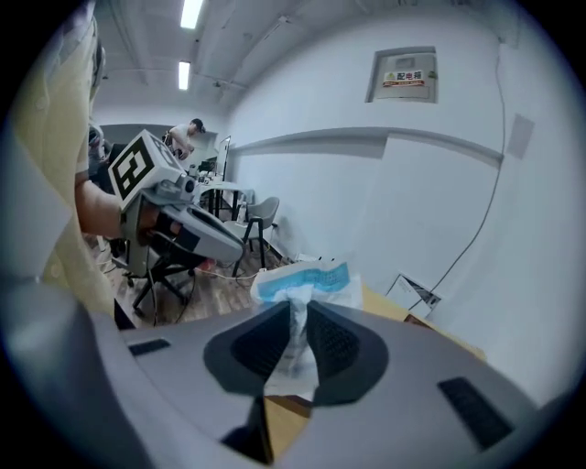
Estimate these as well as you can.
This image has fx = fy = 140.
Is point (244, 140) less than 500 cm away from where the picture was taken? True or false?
True
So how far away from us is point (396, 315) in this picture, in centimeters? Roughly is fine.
32 cm
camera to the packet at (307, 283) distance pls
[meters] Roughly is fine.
0.12 m
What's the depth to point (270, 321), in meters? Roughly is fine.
0.08 m
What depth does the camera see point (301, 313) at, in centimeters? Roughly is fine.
11 cm
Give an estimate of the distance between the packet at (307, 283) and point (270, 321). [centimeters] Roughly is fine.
5 cm
